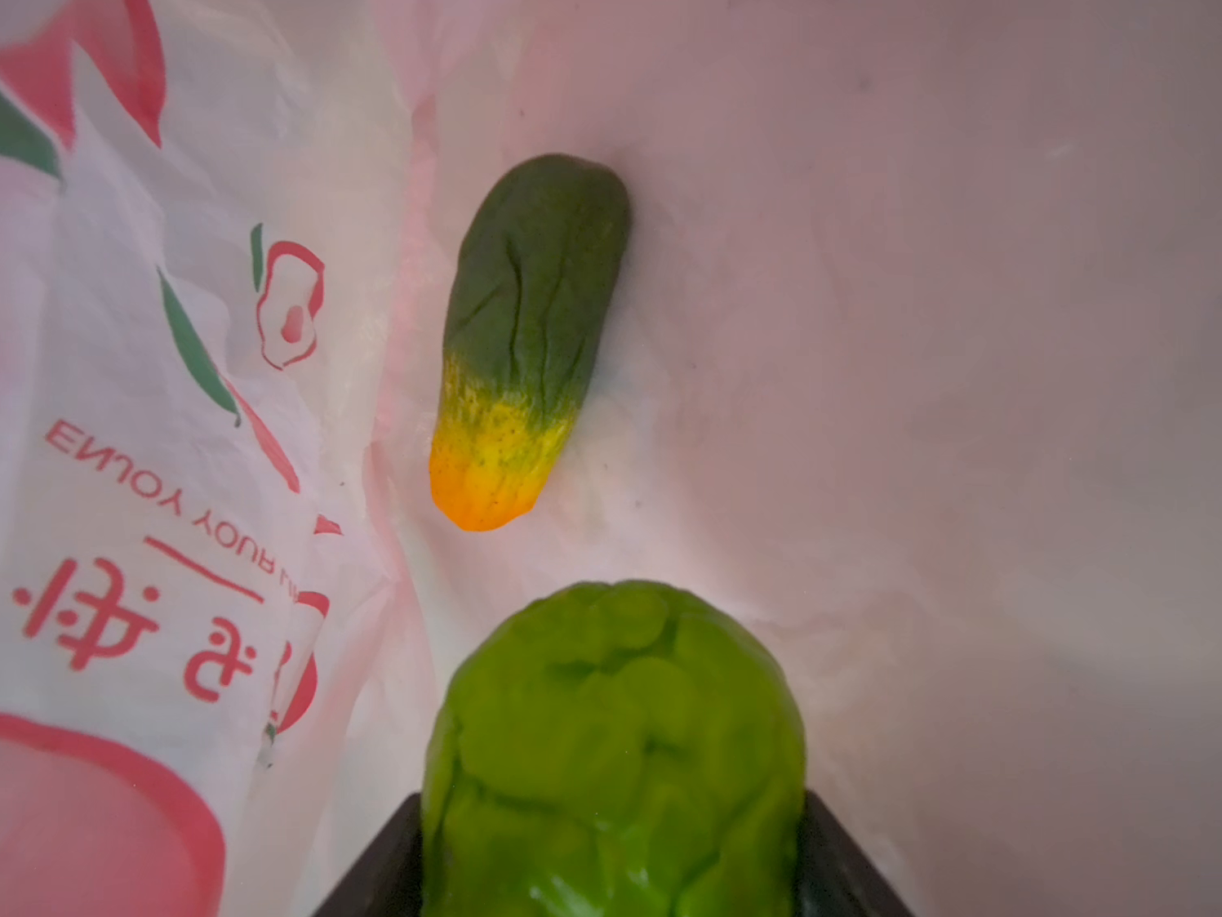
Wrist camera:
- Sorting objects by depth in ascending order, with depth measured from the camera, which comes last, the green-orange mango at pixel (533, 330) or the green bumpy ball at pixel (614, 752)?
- The green-orange mango
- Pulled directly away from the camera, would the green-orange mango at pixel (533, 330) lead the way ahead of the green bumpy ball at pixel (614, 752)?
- Yes
